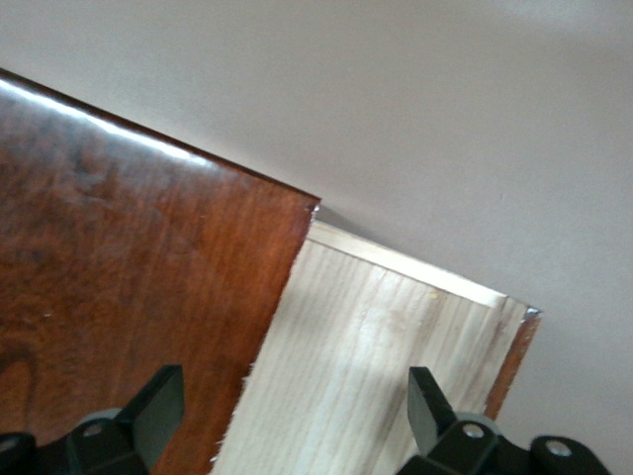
Judging by depth only, is the spot at <589, 146> nearer to the viewer than the spot at <289, 229>?
no
Say which is nearer to the lens: the spot at <194, 427> or the spot at <399, 330>.
The spot at <194, 427>, it seems.
What distance is the spot at <150, 330> from the camera at (inches)?
6.8 inches, roughly.
Do you think the spot at <187, 345> or the spot at <553, 341> is closer to the camera?
It looks like the spot at <187, 345> is nearer.
Can you measure the spot at <399, 330> to the spot at <150, 330> (inches)?
Best guess: 6.3 inches.
